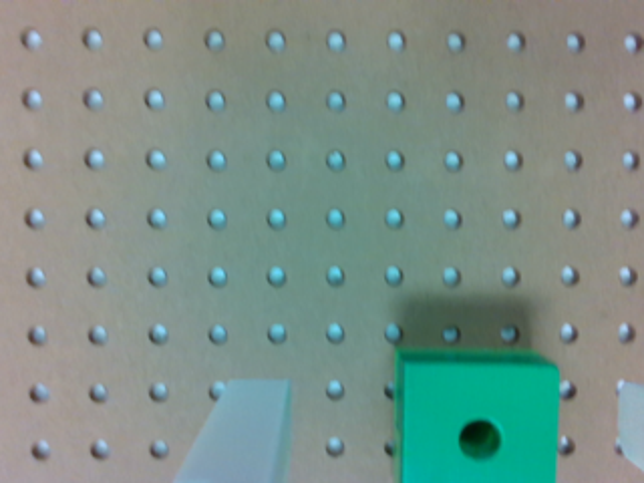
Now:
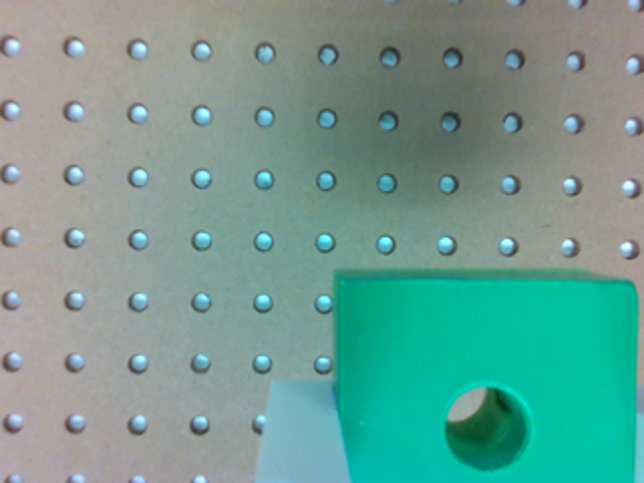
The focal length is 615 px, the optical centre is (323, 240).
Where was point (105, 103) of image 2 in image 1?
[188, 210]
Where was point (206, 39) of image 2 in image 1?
[281, 149]
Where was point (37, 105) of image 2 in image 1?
[125, 214]
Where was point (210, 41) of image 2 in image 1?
[284, 151]
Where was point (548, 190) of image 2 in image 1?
[602, 282]
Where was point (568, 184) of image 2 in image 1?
[620, 276]
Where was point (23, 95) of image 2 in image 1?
[112, 205]
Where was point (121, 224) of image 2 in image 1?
[204, 321]
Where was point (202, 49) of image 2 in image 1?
[277, 159]
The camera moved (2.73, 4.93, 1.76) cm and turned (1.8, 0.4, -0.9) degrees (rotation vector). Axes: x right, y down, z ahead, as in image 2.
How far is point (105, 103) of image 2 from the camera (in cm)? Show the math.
Same point in image 1: (188, 210)
Lens distortion: small
Without the rotation = (188, 210) rotated by (-1.8, -0.4, 0.9) degrees = (184, 227)
Shift in y = 227 - 103 = 124 px
Pixels from centre = 227 - 240 = -13 px
Depth = (focal length * move down - pixels from centre * move ahead) / shift = (615 * 4.93 - (-13) * 1.76) / 124 = (3031.95 - (-22.88)) / 124 = 3054.83 / 124 = 24.6 cm
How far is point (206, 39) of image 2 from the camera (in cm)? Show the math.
Same point in image 1: (281, 149)
Lens distortion: small
Without the rotation = (281, 149) rotated by (-1.8, -0.4, 0.9) degrees = (278, 168)
Shift in y = 168 - 39 = 129 px
Pixels from centre = 168 - 240 = -72 px
Depth = (focal length * move down - pixels from centre * move ahead) / shift = (615 * 4.93 - (-72) * 1.76) / 129 = (3031.95 - (-126.72)) / 129 = 3158.67 / 129 = 24.5 cm
